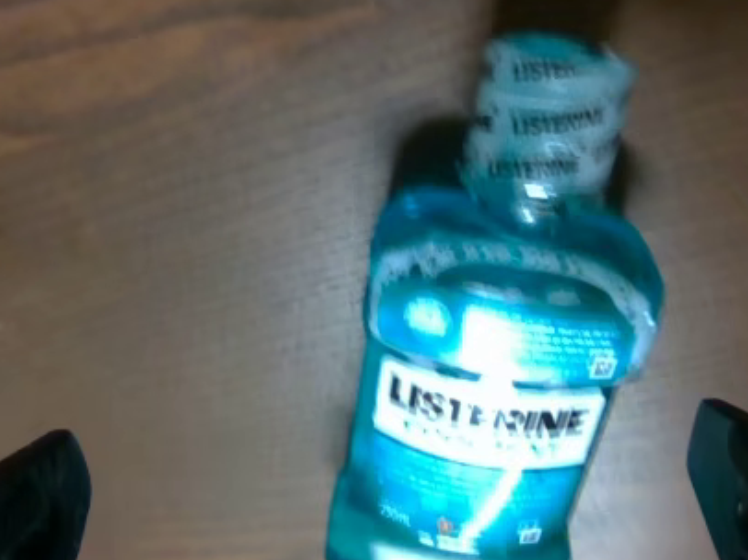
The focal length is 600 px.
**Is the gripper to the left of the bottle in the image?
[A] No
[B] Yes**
[B]

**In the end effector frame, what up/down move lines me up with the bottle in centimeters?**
Up: 0.8 cm

